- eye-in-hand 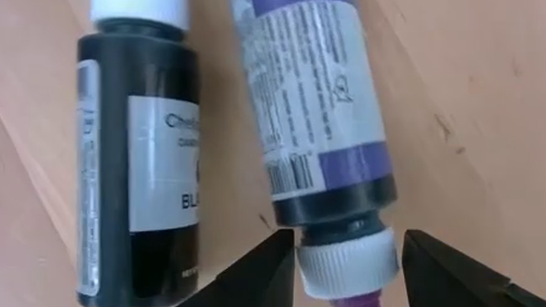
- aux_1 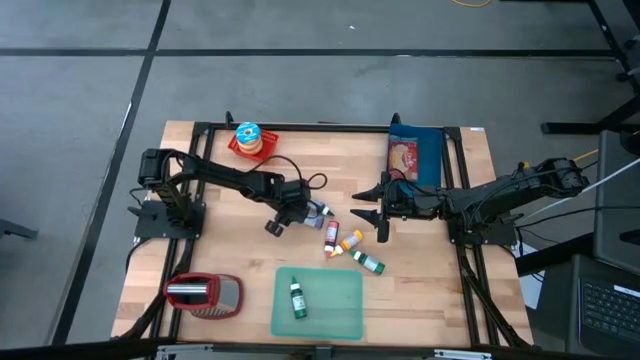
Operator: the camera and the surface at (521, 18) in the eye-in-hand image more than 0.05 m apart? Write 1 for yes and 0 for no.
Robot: 1
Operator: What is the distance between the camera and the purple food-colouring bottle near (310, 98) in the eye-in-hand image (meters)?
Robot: about 0.098 m
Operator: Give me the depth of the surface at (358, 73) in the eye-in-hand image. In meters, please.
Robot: about 0.102 m
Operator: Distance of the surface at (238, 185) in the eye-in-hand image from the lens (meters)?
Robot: about 0.139 m
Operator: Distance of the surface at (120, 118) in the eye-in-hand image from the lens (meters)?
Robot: about 0.104 m
